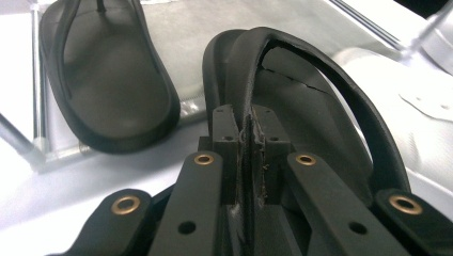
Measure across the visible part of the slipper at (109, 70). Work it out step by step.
Real size ≈ 9.5 cm
Endpoints: (53, 93), (155, 52)
Size in the image = √((155 - 53)² + (93 - 52)²) = 110 px
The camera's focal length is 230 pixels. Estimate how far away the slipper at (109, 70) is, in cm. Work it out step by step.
Distance = focal length · real size / size in the image = 230 · 9.5 / 110 = 19.9 cm
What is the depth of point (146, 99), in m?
0.198
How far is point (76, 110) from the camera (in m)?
0.182
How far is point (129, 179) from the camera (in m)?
0.191
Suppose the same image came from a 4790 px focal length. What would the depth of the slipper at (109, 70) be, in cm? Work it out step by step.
Distance = focal length · real size / size in the image = 4790 · 9.5 / 110 = 413.7 cm
